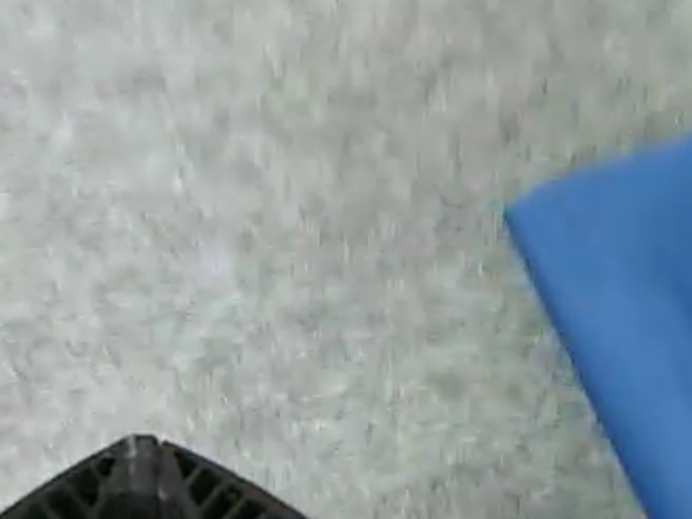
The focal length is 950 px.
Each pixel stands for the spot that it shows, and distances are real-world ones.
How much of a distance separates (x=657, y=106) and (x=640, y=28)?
18 mm

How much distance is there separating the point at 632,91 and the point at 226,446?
0.398 ft

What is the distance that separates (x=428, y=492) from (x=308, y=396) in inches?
1.35

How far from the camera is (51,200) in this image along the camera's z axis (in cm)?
21.2

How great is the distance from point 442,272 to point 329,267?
2.6 centimetres

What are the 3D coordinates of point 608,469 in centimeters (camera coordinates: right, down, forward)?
(5.8, 4.7, 22.3)

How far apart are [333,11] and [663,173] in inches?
3.11

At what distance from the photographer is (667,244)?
207 millimetres

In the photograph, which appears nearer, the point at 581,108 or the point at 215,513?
the point at 215,513

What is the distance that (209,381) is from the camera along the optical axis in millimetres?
213

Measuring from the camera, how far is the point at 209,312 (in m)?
0.214

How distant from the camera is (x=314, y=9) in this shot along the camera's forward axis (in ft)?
0.730

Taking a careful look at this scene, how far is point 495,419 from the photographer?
0.220 metres

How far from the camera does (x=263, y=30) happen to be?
0.725 ft

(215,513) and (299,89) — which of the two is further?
(299,89)

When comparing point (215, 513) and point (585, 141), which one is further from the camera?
point (585, 141)

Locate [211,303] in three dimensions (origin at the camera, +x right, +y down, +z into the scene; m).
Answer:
(-0.030, 0.010, 0.214)

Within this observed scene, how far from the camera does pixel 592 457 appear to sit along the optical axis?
22.3 centimetres

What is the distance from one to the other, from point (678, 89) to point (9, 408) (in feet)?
0.547

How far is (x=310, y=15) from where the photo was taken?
22.2 cm

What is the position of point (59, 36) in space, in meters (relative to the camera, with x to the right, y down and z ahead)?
(-0.065, -0.051, 0.215)

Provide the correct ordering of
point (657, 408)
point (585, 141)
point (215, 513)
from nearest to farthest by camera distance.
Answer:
point (215, 513) → point (657, 408) → point (585, 141)

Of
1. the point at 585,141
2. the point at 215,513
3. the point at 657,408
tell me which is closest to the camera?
the point at 215,513
